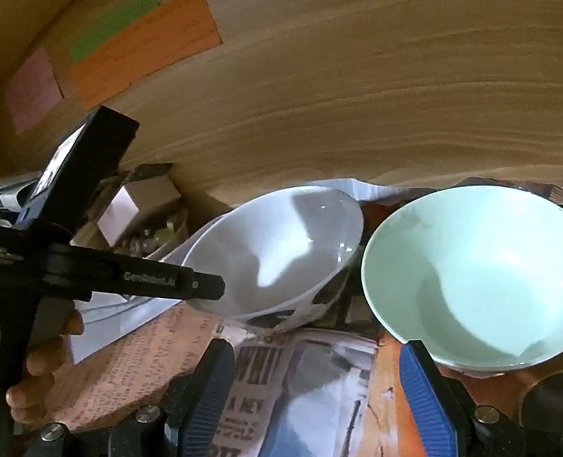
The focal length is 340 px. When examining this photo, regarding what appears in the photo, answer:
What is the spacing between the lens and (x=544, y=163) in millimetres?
233

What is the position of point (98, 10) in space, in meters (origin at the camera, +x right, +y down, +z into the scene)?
(-0.200, -0.236, 0.271)

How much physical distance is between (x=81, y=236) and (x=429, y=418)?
1.222ft

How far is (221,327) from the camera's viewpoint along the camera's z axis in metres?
0.259

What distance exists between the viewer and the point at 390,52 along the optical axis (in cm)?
23.5

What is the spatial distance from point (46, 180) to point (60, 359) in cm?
9.8

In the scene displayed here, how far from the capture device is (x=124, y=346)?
28.0 cm

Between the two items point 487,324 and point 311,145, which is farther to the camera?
point 311,145

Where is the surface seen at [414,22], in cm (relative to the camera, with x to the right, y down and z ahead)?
(9.7, -16.2, 21.4)

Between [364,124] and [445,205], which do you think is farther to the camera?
[364,124]

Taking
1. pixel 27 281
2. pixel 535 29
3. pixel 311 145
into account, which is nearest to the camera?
pixel 27 281

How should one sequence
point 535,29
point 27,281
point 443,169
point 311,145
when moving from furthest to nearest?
point 311,145 > point 443,169 > point 535,29 > point 27,281

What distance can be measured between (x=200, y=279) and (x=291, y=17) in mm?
214

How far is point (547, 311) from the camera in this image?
0.155m

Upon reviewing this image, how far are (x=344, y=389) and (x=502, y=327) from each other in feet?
0.345

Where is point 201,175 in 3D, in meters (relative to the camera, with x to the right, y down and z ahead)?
(-0.087, -0.058, 0.363)

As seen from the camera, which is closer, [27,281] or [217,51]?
[27,281]

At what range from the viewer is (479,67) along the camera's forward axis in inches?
8.46

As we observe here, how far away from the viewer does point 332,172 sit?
315mm

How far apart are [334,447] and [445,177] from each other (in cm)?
23.8

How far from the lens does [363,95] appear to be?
263 mm

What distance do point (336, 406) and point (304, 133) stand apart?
22.7 centimetres

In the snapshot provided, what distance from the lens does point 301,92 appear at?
0.279 metres
